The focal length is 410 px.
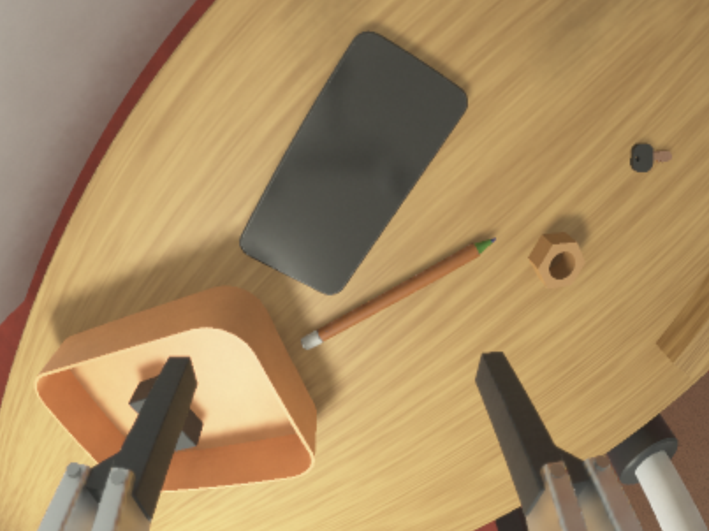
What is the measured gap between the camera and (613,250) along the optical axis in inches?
10.23

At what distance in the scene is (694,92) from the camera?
0.20 meters

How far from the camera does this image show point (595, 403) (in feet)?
1.09

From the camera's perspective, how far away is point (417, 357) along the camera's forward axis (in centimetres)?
29.3

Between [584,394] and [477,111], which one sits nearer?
[477,111]

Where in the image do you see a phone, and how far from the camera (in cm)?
(352, 164), 22.1 cm

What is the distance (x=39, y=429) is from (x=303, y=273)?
36.6cm

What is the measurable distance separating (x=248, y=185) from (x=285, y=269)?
56 millimetres

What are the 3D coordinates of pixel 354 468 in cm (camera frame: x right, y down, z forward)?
(0.2, 19.1, 35.2)

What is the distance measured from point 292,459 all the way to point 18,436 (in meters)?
0.35

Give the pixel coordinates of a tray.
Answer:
[222, 398]

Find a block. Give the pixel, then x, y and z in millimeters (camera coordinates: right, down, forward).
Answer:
[702, 324], at (302, 43, 261)

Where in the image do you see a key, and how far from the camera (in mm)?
(646, 157), 225 mm

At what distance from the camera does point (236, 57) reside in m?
0.20

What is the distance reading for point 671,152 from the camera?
0.742 feet

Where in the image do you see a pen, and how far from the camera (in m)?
[396,294], 0.258 m

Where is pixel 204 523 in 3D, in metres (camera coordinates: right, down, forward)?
(-0.180, 0.312, 0.403)

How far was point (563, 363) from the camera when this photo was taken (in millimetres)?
305

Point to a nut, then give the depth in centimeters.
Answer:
[563,268], 25.6 centimeters

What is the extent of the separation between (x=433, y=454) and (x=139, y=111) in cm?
36.3

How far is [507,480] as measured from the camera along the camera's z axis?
1.246 feet
